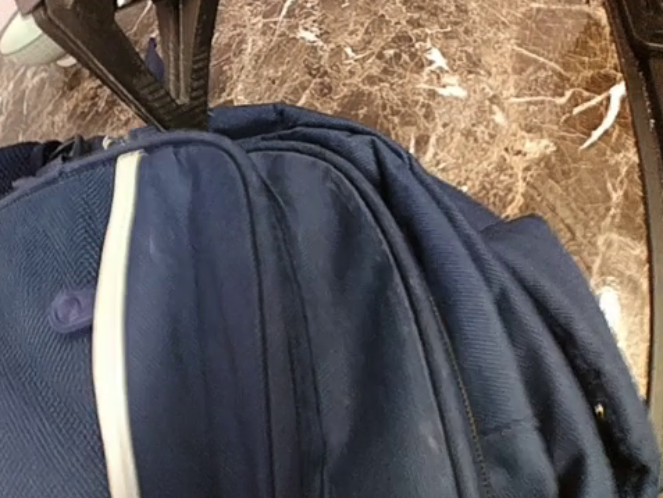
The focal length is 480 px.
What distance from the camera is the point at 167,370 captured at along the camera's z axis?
10.6 cm

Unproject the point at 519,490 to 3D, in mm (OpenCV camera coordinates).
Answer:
(46, 56, 98)

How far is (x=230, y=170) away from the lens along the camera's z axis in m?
0.128

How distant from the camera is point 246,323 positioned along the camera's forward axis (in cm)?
10.7

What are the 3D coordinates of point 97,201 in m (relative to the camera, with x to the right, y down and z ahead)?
(-0.070, -0.015, 0.131)

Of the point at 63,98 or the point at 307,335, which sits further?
the point at 63,98

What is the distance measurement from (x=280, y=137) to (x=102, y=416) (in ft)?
0.353

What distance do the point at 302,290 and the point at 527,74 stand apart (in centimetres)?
19.7

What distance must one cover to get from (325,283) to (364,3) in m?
0.250

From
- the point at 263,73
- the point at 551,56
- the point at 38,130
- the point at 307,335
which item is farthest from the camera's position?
the point at 38,130

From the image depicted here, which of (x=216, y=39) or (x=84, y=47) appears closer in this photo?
(x=84, y=47)

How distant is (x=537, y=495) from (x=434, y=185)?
3.50 inches

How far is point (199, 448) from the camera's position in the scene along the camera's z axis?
101 mm

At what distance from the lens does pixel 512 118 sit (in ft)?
0.756

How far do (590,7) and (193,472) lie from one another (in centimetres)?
32.4

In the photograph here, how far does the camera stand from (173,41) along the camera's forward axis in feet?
0.539

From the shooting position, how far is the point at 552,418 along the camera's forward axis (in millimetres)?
104

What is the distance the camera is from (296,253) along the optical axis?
0.424ft

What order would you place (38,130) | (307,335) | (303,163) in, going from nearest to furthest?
(307,335) → (303,163) → (38,130)

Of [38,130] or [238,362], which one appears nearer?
[238,362]

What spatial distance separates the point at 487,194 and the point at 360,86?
100mm

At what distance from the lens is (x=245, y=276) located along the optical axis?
0.112 m

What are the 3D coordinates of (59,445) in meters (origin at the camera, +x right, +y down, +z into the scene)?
(-0.068, 0.050, 0.099)
